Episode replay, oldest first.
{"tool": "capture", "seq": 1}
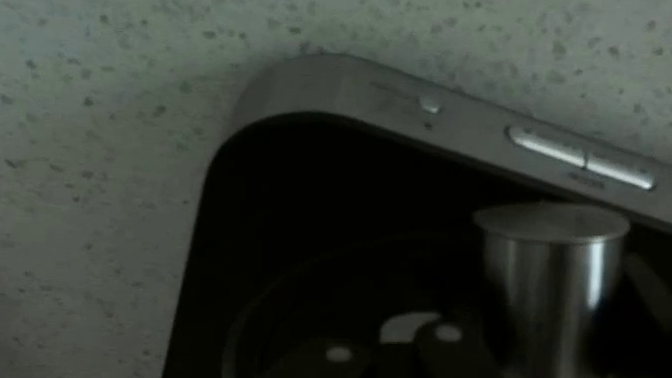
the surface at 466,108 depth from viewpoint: 18cm
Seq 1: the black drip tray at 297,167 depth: 17cm
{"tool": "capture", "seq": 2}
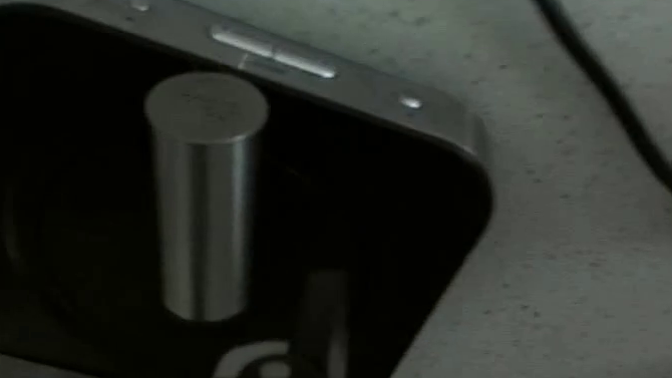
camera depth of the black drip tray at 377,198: 26cm
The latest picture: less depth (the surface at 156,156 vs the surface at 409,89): the surface at 156,156
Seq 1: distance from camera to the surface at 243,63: 20cm
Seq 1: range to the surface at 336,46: 19cm
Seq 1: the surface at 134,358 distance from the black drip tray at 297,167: 15cm
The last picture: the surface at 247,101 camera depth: 22cm
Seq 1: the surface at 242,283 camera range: 20cm
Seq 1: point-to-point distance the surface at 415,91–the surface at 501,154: 3cm
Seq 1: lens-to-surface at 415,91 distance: 18cm
